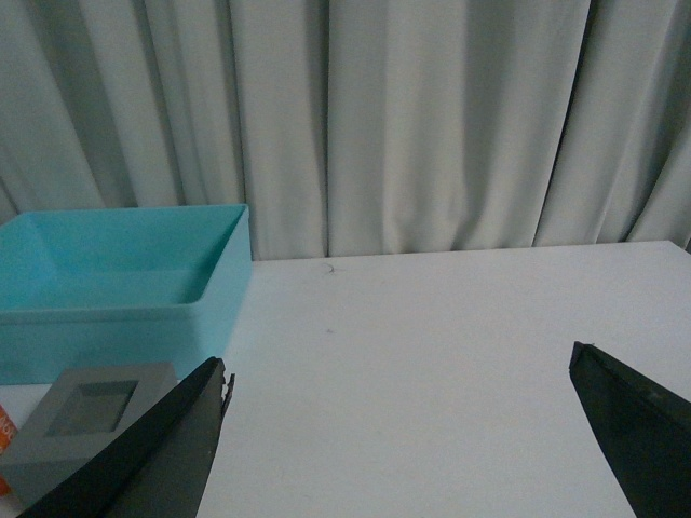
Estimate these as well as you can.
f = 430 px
You're looking through the wrist camera. How would you move to aim straight at the square-recess cube at pixel (x=91, y=416)? I need it in millimeters. Reply in plain English.
=> To center the square-recess cube at pixel (x=91, y=416) on the tool axis, the gripper moves 213 millimetres left and 207 millimetres down.
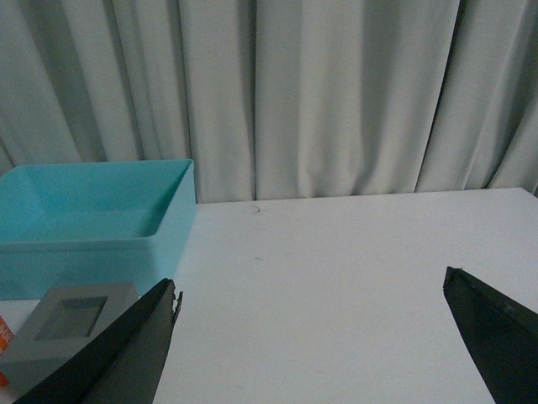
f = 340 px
You're looking through the wrist camera. How would you move to aim straight at the square-recess cube at pixel (x=71, y=320)? I need it in millimeters. Reply in plain English.
=> To center the square-recess cube at pixel (x=71, y=320) on the tool axis, the gripper moves 215 millimetres left and 207 millimetres down.
